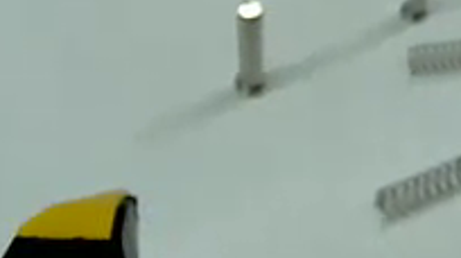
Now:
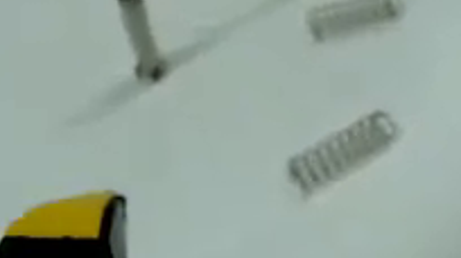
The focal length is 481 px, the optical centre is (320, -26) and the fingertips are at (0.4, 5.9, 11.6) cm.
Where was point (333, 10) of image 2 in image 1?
[431, 50]
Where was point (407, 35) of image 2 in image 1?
out of view
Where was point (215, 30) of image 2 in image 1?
[317, 56]
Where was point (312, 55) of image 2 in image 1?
[407, 92]
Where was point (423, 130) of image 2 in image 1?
out of view
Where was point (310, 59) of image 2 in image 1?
[405, 96]
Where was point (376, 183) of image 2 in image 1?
[456, 221]
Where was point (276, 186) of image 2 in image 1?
[363, 214]
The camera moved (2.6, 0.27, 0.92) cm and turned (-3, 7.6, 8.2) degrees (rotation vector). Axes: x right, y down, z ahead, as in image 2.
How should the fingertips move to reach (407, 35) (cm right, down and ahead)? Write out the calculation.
Match in image 1: out of view, so can't triangulate
Estimated depth ≈ 27.0 cm
Right of the camera = (x - centre x) * depth / focal length = (407 - 320) * 27.0 / 481 = 4.9 cm
Down from the camera = (y - centre y) * depth / focal length = (35 - (-26)) * 27.0 / 481 = 3.4 cm
Offset = (right, down, depth) - fingertips = (4.9, 3.4, 27.0) - (0.4, 5.9, 11.6) = (4.5, -2.5, 15.4) cm
Would closing now pinch that exact spot? no
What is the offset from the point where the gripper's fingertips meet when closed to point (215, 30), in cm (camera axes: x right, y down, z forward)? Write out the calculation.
Match in image 1: (317, 56)
Lens distortion: small
With the camera's turn undone = (317, 56) rotated by (3, -7.6, -8.2) degrees = (263, 35)
Shift in x = 263 - 215 = 48 px
Pixels from centre = 263 - 320 = -57 px
Depth = (focal length * move right - pixels from centre * move ahead) / shift = (481 * 2.6 - (-57) * 0.92) / 48 = (1250.6 - (-52.44)) / 48 = 1303.04 / 48 = 27.1 cm
Right of the camera = (x - centre x) * depth / focal length = (215 - 320) * 27.1 / 481 = -5.9 cm
Down from the camera = (y - centre y) * depth / focal length = (30 - (-26)) * 27.1 / 481 = 3.2 cm
Offset = (right, down, depth) - fingertips = (-5.9, 3.2, 27.1) - (0.4, 5.9, 11.6) = (-6.3, -2.7, 15.5) cm
Would closing now pinch that exact spot? no
